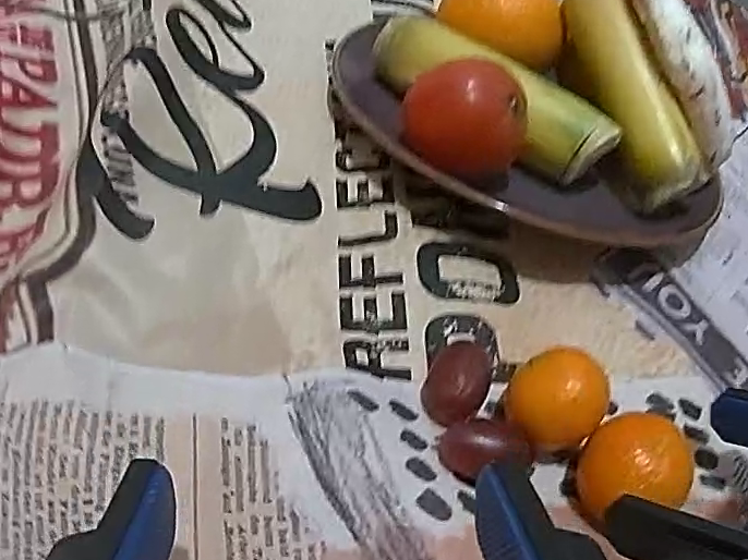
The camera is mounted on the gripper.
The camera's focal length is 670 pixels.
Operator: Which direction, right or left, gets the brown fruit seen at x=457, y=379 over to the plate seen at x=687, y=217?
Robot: right
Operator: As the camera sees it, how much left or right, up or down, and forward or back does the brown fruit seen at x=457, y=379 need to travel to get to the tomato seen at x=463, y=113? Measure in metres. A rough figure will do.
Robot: right by 0.01, then up by 0.09, then forward by 0.02
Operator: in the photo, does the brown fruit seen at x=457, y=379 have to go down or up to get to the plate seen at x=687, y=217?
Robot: up
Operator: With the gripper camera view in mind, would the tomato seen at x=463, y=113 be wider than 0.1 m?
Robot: no
